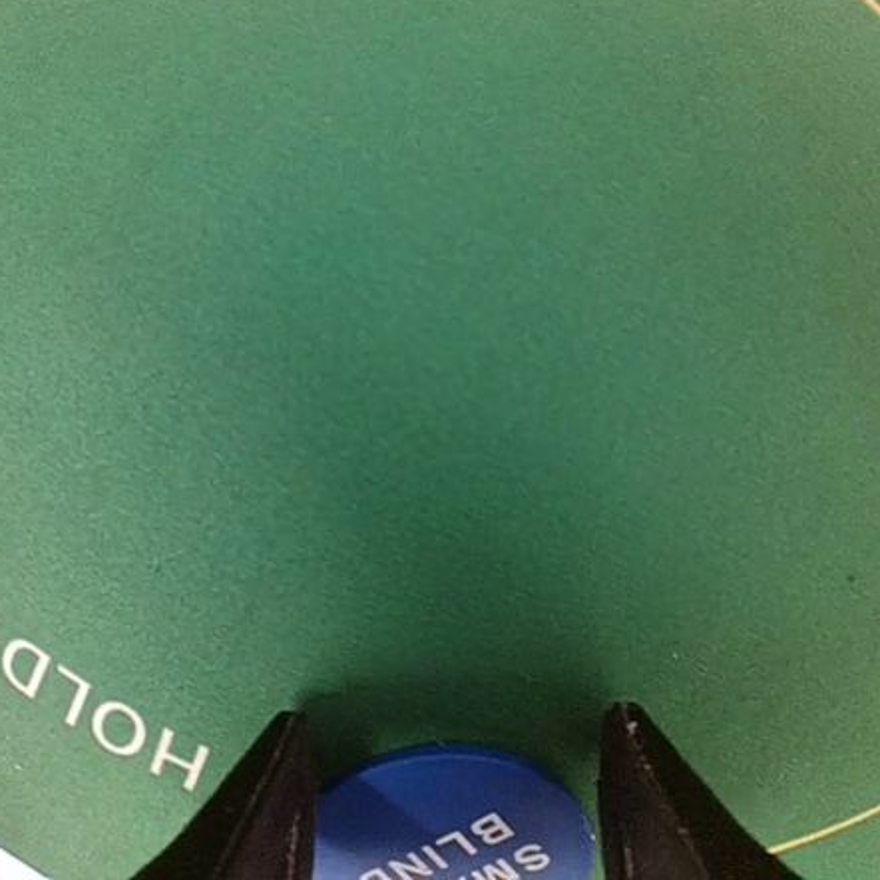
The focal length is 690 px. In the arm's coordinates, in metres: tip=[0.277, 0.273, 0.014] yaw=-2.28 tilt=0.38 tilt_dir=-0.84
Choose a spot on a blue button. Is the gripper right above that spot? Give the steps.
Blue button: at (431, 811)
Where the gripper would land: (459, 745)
Error right in the picture ≈ -0.004 m
Error up in the picture ≈ -0.012 m
Picture right, in the arm's axes = (cos(yaw), sin(yaw)) = (cos(-2.28), sin(-2.28)) = (-0.651, -0.759)
Picture up, in the arm's axes = (-sin(yaw), cos(yaw)) = (0.759, -0.651)
Move = error right * picture right + error up * picture up = -0.004 * (-0.651, -0.759) + (-0.012) * (0.759, -0.651) = (-0.007, 0.011) m
New position = tip + move = (0.277, 0.273) + (-0.007, 0.011) = (0.270, 0.284) m
Distance to move = sqrt((-0.007)^2 + 0.011^2) = 0.013 m
Lined up (within 0.02 m)? 0.013 < 0.02, so yes
